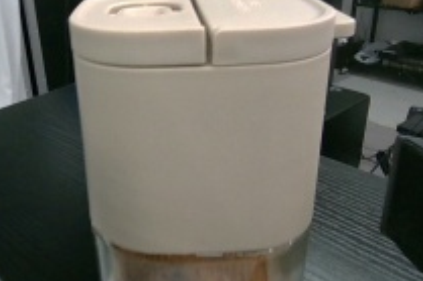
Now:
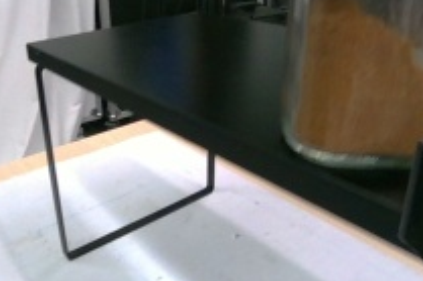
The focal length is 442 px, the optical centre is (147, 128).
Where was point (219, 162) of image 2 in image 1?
hidden
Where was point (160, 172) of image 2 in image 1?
hidden
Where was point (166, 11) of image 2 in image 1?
hidden
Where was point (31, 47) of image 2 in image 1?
out of view
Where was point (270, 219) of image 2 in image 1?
out of view
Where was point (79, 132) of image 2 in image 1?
hidden
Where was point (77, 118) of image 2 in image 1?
hidden
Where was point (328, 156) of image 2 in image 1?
out of view
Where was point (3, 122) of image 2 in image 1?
out of view
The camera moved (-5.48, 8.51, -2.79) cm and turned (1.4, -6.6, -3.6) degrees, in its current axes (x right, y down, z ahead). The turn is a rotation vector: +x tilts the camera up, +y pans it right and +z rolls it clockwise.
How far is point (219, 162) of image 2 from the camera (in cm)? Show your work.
Match in image 1: hidden, so can't triangulate
Depth by eye: about 61.3 cm
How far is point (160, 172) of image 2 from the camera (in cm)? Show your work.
Match in image 1: hidden, so can't triangulate
Depth by eye: about 59.5 cm
